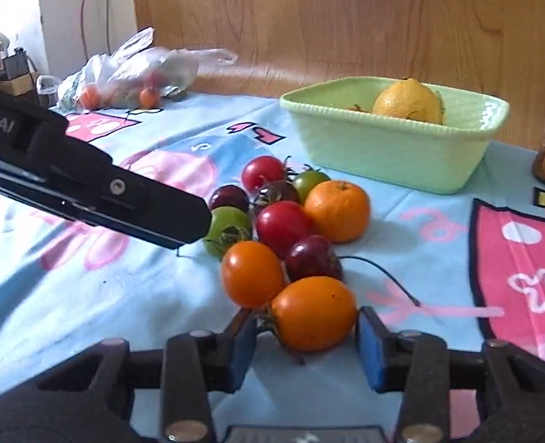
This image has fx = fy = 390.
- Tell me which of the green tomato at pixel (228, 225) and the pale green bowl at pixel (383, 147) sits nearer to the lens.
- The green tomato, I think.
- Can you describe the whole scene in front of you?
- I see a table covered with a blue and pink patterned cloth, with a small pile of red, orange, green and dark purple round produce in the middle. Behind it are a pale green container holding a yellow-orange fruit and a clear bag with some reddish-orange items in it. Black gripper parts show at the bottom and left of my view.
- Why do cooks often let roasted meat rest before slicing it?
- Resting helps the meat hold on to its juices when it is cut.
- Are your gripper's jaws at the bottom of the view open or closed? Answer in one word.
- Open
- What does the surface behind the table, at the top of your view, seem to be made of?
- Wood, or something wood-look
